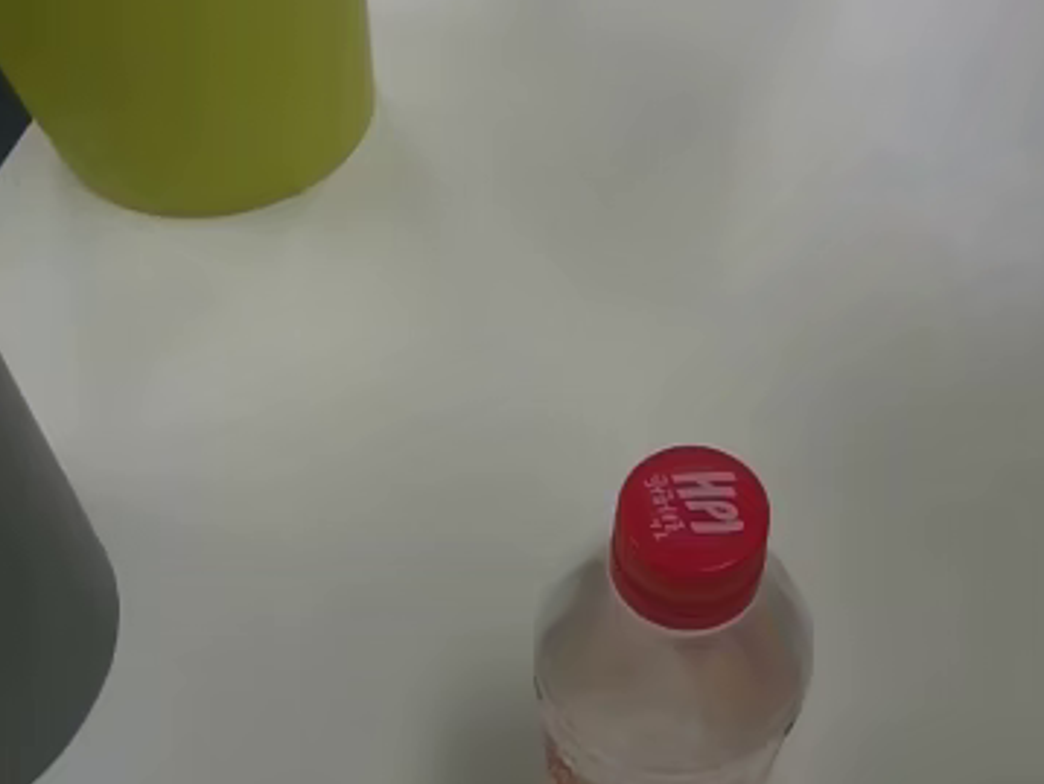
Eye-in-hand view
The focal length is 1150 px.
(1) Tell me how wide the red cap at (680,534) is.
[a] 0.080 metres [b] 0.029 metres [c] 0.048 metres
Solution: [b] 0.029 metres
